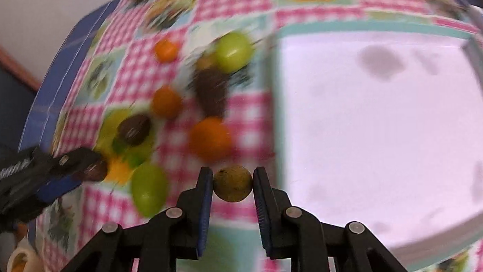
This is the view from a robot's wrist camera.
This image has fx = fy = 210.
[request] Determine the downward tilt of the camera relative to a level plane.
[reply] Approx. 66 deg.
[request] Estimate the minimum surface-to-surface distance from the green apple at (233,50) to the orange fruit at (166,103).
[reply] Approx. 2.0 inches.
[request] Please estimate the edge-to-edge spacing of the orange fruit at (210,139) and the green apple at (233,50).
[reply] Approx. 2.2 inches.
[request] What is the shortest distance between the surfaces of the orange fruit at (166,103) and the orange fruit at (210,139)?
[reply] Approx. 1.7 inches.
